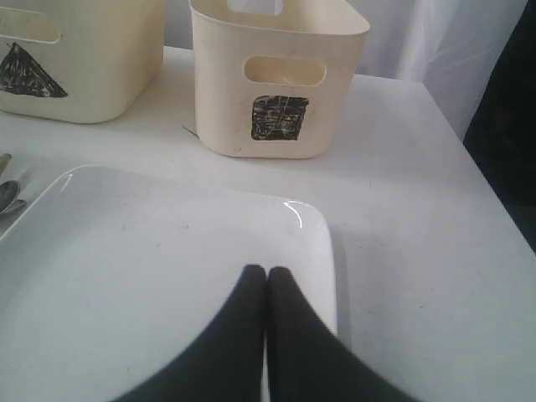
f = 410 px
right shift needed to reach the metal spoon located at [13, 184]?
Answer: Nope.
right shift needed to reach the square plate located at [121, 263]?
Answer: Nope.
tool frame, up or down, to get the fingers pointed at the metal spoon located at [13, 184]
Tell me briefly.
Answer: The gripper should go down.
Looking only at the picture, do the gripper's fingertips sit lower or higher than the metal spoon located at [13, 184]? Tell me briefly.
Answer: The gripper's fingertips are lower in the picture.
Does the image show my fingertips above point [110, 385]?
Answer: Yep.
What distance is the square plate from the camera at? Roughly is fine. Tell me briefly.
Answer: It's roughly 31 cm from the lens.
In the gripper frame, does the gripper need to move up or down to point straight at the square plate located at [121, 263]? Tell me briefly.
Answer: The gripper should go down.
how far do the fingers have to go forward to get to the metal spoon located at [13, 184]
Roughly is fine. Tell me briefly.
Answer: 24 cm more.
